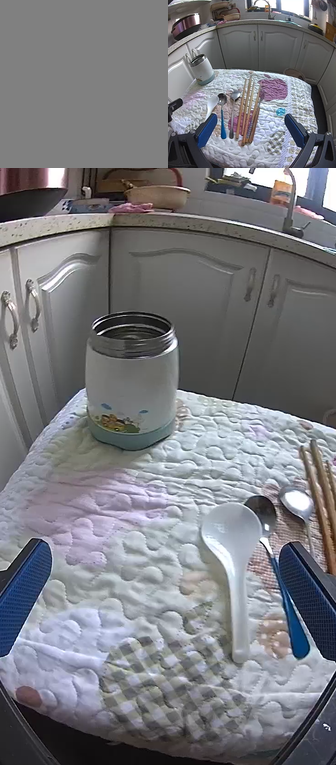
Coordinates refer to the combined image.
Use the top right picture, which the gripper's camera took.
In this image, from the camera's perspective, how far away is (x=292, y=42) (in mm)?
661

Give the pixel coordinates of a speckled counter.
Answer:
(236, 22)

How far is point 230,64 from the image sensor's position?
104.0cm

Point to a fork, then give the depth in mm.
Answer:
(259, 99), 274 mm

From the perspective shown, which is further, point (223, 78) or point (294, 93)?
point (223, 78)

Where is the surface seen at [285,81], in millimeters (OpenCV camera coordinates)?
(149, -14, 332)

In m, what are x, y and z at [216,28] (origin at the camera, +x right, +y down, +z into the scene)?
(-0.371, -0.626, 0.652)

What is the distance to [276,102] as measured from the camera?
0.26m

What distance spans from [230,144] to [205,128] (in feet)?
0.50

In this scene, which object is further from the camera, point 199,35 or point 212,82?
point 199,35

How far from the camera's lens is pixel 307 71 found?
841 mm

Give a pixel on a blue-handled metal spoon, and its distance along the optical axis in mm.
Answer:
(222, 112), 240 mm

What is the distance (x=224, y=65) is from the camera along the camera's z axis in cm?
103.6

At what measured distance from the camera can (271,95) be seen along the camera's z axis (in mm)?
287

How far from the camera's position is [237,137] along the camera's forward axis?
183 mm

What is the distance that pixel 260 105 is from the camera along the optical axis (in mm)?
259

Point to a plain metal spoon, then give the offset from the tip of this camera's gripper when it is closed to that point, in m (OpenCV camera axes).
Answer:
(233,107), offset (-0.058, 0.028, 0.129)

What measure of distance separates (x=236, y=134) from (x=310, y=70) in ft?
3.48

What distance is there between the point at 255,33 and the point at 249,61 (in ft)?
1.19

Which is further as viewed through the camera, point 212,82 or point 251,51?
point 251,51

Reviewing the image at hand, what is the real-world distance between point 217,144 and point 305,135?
0.23 metres
